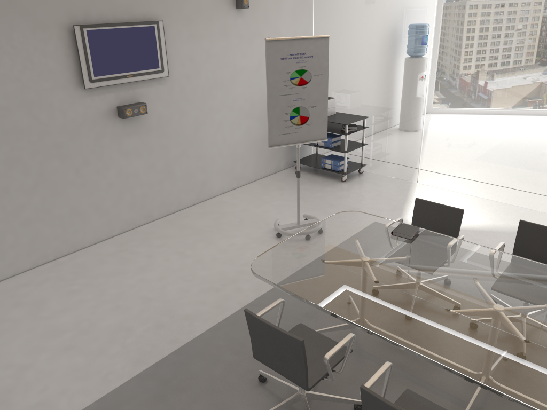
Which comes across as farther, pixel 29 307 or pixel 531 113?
pixel 531 113

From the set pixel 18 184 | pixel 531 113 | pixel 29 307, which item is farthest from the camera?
pixel 531 113

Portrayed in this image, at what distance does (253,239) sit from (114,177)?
1674 mm

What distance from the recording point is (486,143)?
5.87 m

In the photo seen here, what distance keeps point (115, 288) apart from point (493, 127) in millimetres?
4685

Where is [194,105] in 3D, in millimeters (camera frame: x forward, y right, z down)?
(5764, -965, -1212)

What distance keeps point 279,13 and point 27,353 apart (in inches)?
201

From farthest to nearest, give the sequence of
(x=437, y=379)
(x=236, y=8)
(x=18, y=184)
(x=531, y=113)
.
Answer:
(x=236, y=8) > (x=531, y=113) > (x=18, y=184) > (x=437, y=379)

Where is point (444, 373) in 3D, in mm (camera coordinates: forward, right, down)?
(3272, 1183, 1168)

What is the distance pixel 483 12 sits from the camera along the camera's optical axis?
5.44 meters

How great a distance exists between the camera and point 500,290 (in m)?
2.92

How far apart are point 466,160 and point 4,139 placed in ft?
17.2

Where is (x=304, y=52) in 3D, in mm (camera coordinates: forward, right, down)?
(4598, 298, -1480)

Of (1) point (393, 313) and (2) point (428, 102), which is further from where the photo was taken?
(2) point (428, 102)

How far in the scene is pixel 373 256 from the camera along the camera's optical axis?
335cm

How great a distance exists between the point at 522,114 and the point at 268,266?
3.96 meters

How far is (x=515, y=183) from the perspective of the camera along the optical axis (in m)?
5.79

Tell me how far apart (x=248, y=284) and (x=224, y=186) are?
7.80ft

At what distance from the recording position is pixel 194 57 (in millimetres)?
5590

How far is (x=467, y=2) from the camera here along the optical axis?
552cm

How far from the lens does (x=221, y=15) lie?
574cm

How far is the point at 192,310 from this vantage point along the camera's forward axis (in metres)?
4.03

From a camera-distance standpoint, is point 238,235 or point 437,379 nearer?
point 437,379
